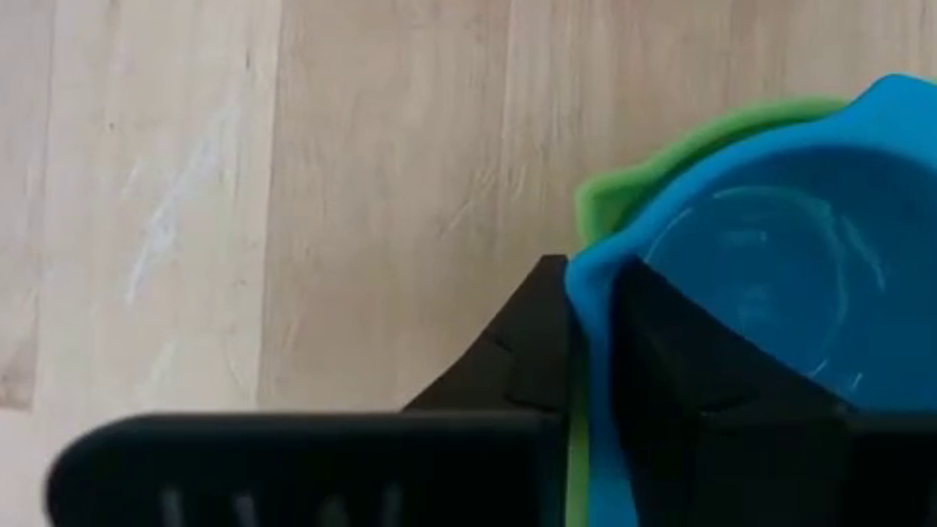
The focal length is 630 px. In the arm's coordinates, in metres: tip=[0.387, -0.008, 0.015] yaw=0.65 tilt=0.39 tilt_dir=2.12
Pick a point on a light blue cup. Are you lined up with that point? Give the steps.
Light blue cup: at (840, 236)
Where the gripper would land: (578, 280)
Offset right in the picture ≈ 0.038 m
Offset up in the picture ≈ 0.010 m
Picture right, in the arm's axes = (cos(yaw), sin(yaw)) = (cos(0.65), sin(0.65)) = (0.796, 0.605)
Picture up, in the arm's axes = (-sin(yaw), cos(yaw)) = (-0.605, 0.796)
Move = offset right × picture right + offset up × picture up = 0.038 × (0.796, 0.605) + 0.010 × (-0.605, 0.796) = (0.024, 0.031) m
New position = tip + move = (0.387, -0.008) + (0.024, 0.031) = (0.411, 0.023) m
Distance to move = √(0.024² + 0.031²) = 0.039 m
Lined up (within 0.02 m)? 0.039 ≥ 0.02, so no
